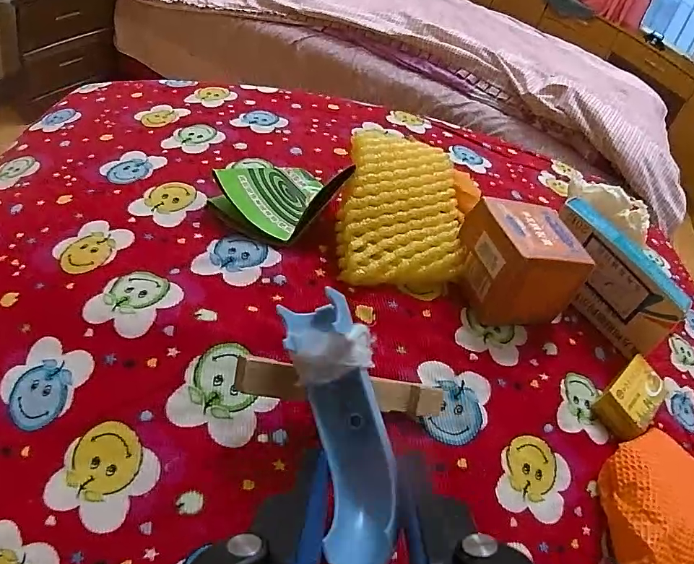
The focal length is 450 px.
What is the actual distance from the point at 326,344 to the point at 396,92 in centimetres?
86.9

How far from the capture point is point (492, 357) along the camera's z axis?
189mm

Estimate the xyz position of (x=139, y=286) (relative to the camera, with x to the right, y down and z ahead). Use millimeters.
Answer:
(-89, -1, 176)

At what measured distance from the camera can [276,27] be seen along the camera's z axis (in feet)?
3.24

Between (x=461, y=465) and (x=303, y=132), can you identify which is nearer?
(x=461, y=465)

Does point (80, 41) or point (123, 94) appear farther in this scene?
point (80, 41)

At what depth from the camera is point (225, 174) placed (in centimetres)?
21.6

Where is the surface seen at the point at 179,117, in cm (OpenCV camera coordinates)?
(-12.1, -12.3, 29.3)

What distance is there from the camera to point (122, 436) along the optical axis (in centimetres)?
13.1

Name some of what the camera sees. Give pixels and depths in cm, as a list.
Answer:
- red tablecloth (13, 274): 16.6 cm
- blue plastic scoop (352, 448): 11.1 cm
- wooden strip (276, 378): 13.4 cm

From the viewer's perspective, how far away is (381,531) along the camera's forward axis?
0.10 metres

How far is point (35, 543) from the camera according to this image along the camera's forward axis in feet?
0.32

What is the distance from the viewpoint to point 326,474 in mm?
105

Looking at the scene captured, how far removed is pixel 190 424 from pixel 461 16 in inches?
67.68

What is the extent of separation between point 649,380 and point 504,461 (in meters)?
0.10

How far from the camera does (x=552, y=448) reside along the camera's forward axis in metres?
0.16

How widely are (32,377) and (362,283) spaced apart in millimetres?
146

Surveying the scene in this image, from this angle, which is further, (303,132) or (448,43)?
(448,43)
